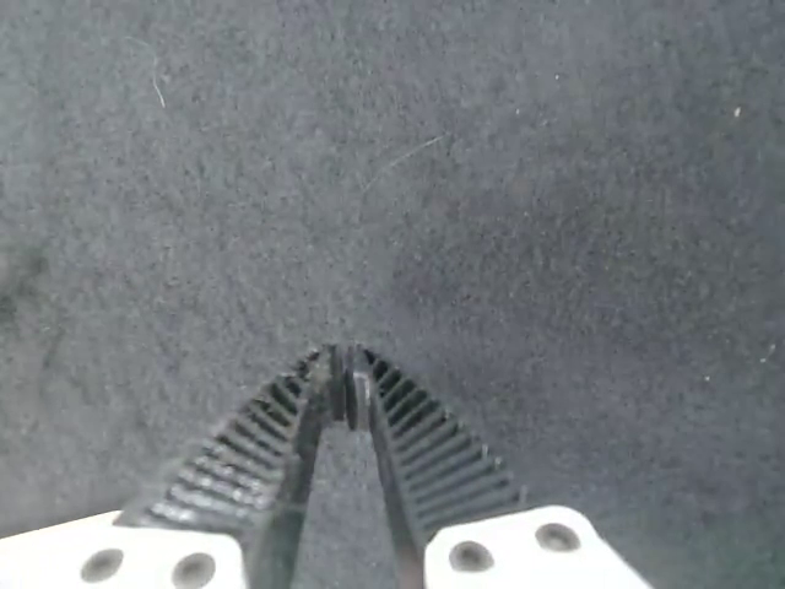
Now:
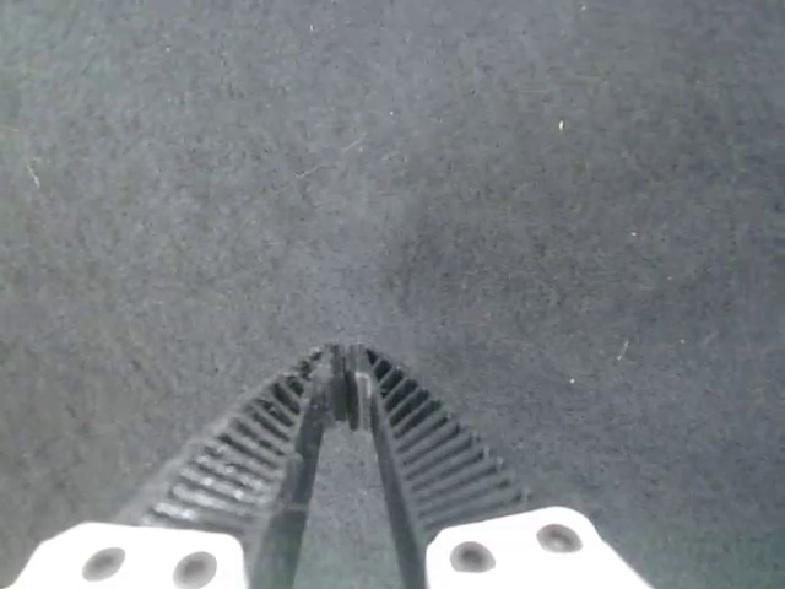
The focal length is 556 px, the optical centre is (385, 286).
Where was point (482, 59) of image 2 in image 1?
[665, 32]
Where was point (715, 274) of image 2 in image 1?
out of view
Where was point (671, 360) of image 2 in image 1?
out of view
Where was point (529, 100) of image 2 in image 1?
[708, 81]
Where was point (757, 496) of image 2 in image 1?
out of view
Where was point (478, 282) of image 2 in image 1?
[624, 265]
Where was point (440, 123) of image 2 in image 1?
[609, 93]
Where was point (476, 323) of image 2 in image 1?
[615, 307]
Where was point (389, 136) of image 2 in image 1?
[551, 101]
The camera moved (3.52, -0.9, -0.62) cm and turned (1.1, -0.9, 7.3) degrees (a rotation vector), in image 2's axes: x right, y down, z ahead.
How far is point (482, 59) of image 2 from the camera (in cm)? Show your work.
In image 1: (665, 32)
Lens distortion: small
With the camera's turn undone = (665, 32) rotated by (-1.1, 0.9, -7.3) degrees = (639, 9)
Disparity in x = 639 - 482 = 157 px
Pixels from centre = 639 - 385 = 254 px
Depth = (focal length × move right - pixels from centre × move ahead) / disparity = (556 × 3.52 - 254 × (-0.62)) / 157 = (1957.12 - (-157.48)) / 157 = 2114.6 / 157 = 13.5 cm
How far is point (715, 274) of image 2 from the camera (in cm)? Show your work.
In image 1: out of view, so can't triangulate
Depth by eye ≈ 13.0 cm
